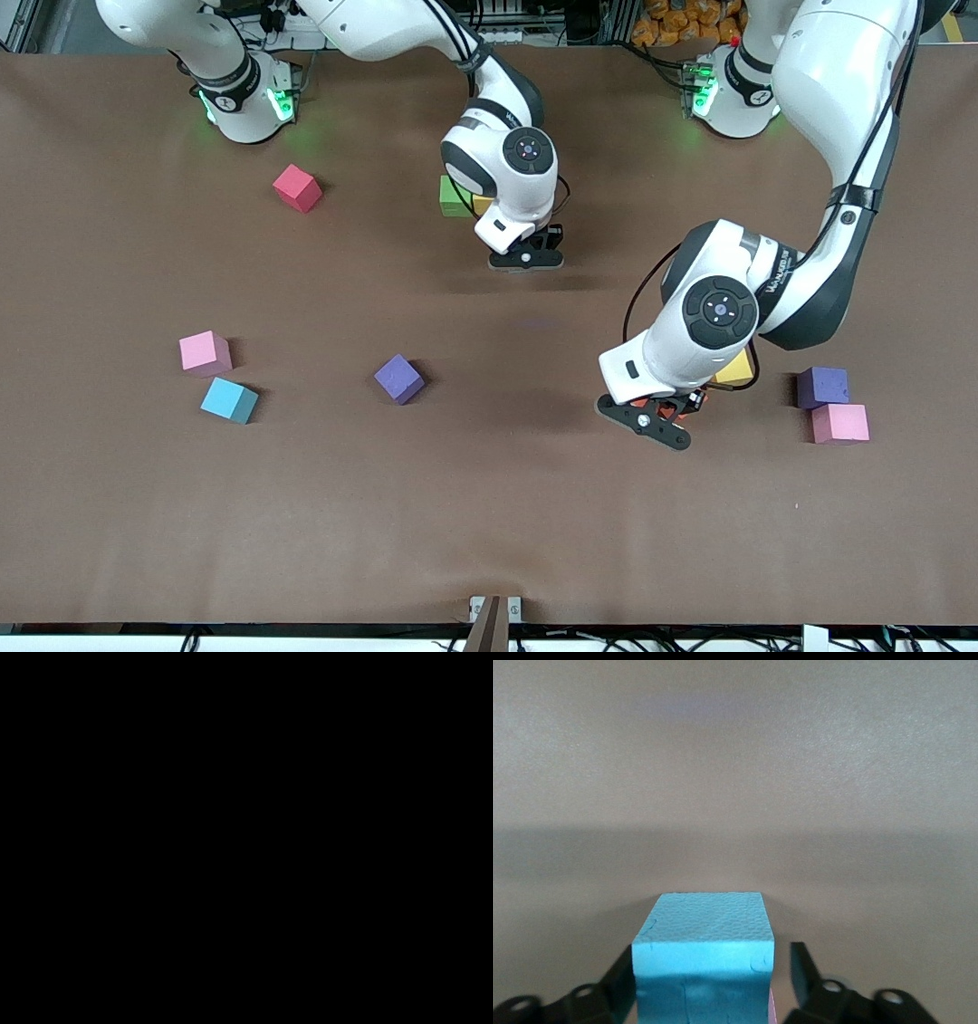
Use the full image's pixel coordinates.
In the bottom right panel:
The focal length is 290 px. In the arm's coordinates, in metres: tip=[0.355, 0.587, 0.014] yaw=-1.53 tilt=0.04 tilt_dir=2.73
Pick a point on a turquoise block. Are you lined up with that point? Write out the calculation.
Turquoise block: pixel (705, 952)
Going straight down, the gripper lands at: (717, 950)
Offset right in the picture ≈ -0.001 m
Offset up in the picture ≈ 0.024 m
Picture right, in the arm's axes = (cos(yaw), sin(yaw)) = (cos(-1.53), sin(-1.53)) = (0.041, -0.999)
Picture up, in the arm's axes = (-sin(yaw), cos(yaw)) = (0.999, 0.041)
Move = offset right * picture right + offset up * picture up = -0.001 * (0.041, -0.999) + 0.024 * (0.999, 0.041) = (0.024, 0.002) m
New position = tip + move = (0.355, 0.587) + (0.024, 0.002) = (0.379, 0.589) m
Length of the move = sqrt(0.024^2 + 0.002^2) = 0.024 m
Lined up (within 0.02 m)? 0.024 >= 0.02, so no
